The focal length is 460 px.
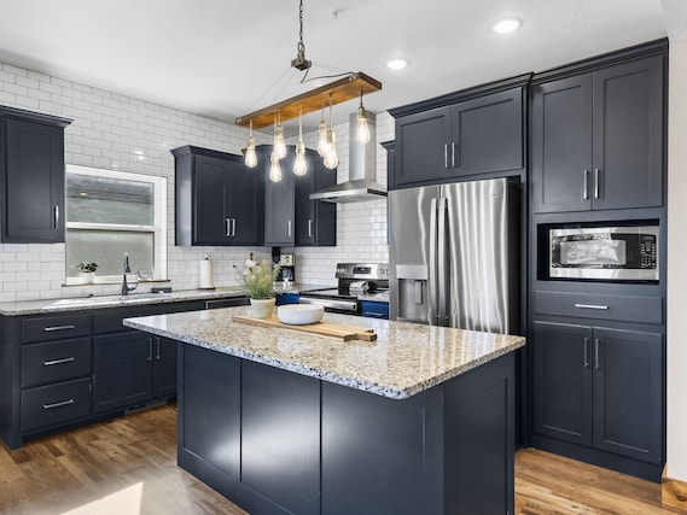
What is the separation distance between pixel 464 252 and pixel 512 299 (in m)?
0.45

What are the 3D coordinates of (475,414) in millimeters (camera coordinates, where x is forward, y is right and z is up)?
(1805, 518, -618)

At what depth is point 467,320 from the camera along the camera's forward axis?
3187 millimetres

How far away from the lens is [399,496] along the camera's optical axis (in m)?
1.70

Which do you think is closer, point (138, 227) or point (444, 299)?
point (444, 299)

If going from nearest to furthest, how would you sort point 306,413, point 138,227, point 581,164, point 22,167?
point 306,413
point 581,164
point 22,167
point 138,227

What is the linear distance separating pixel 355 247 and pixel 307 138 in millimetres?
1560

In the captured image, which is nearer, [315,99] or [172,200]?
[315,99]

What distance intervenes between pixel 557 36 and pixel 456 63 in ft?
2.35

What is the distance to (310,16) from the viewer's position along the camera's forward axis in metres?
2.81

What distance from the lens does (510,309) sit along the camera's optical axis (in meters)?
3.05

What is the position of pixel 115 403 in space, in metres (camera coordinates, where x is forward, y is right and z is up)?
(3.67, -1.81, -1.16)

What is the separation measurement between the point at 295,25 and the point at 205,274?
110 inches

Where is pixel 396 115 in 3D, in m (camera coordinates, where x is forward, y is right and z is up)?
(3.74, 0.43, 1.16)

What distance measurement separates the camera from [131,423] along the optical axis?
3634 mm

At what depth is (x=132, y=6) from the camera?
2.74 meters

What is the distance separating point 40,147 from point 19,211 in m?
0.51

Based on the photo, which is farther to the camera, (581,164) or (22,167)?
(22,167)

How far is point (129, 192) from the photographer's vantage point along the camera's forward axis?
14.9 ft

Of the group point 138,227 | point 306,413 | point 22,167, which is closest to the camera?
point 306,413

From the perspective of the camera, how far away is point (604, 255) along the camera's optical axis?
294 cm

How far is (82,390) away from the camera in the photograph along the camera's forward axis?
349cm

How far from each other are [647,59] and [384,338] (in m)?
2.28
